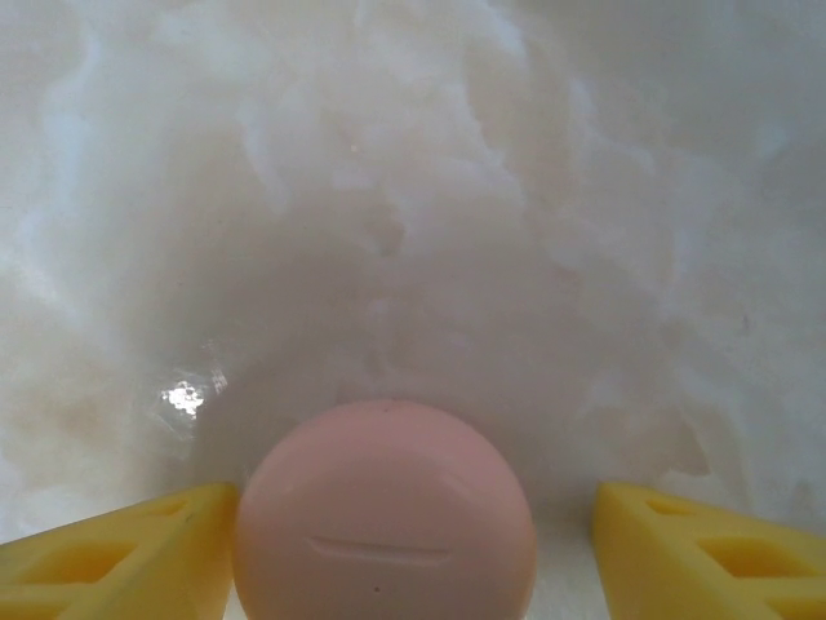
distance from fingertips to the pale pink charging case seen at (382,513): 2.1 cm
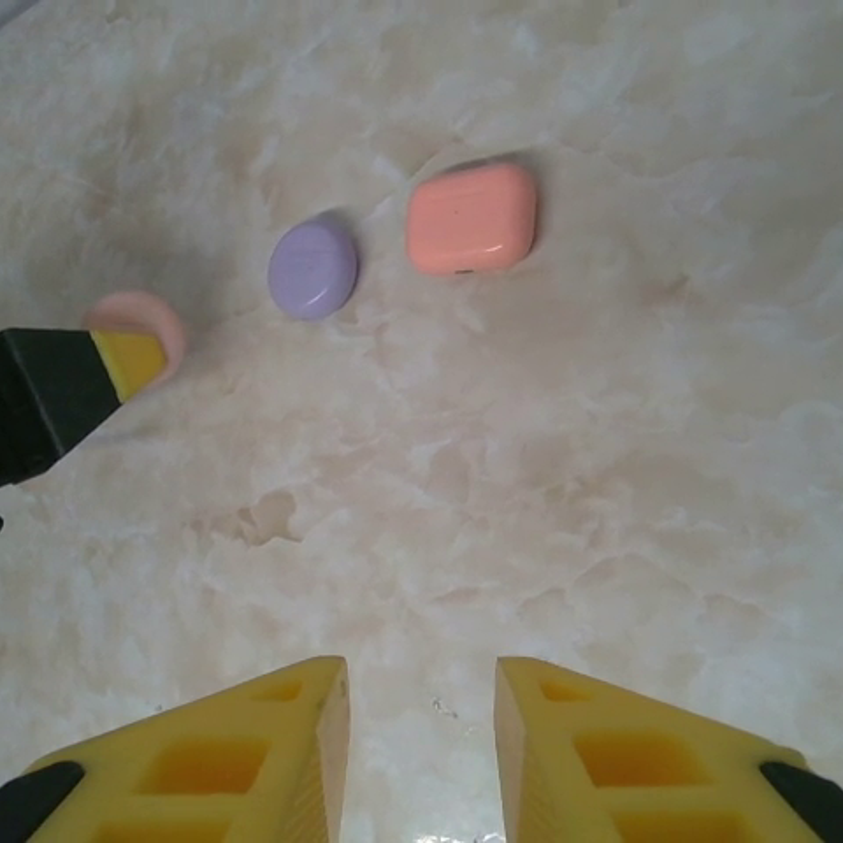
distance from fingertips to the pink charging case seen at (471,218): 23.2 cm
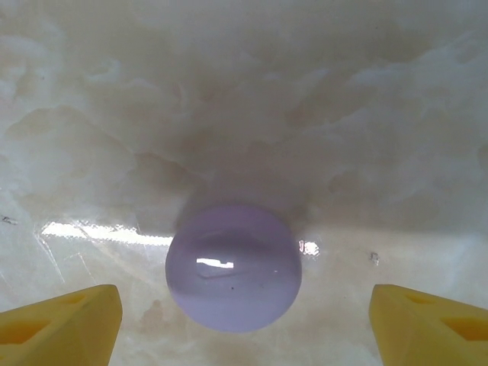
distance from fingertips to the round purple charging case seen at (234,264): 1.2 cm
